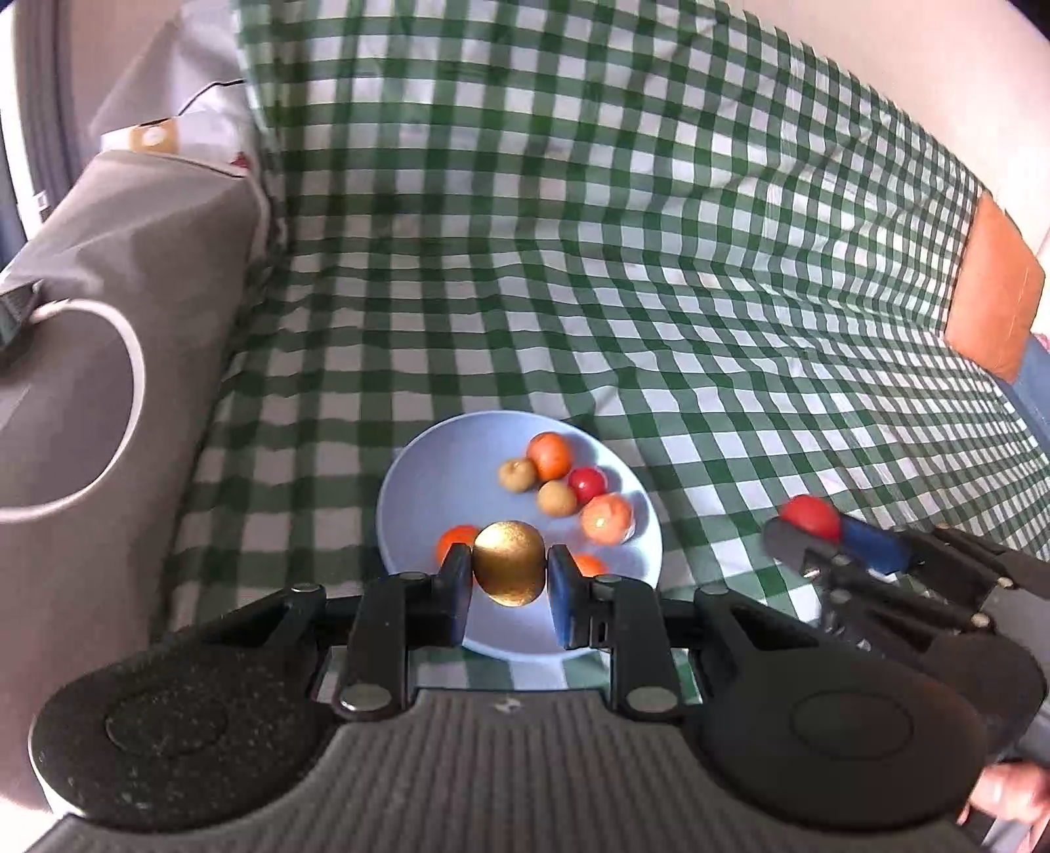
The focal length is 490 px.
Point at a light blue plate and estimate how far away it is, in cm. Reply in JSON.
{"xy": [443, 484], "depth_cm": 33.5}
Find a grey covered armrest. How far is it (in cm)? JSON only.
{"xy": [151, 235], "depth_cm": 24.4}
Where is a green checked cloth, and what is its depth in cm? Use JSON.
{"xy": [650, 226], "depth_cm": 59.6}
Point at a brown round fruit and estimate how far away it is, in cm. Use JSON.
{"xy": [516, 475], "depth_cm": 34.0}
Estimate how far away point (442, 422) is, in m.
0.35
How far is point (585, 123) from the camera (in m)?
0.50
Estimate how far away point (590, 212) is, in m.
0.57
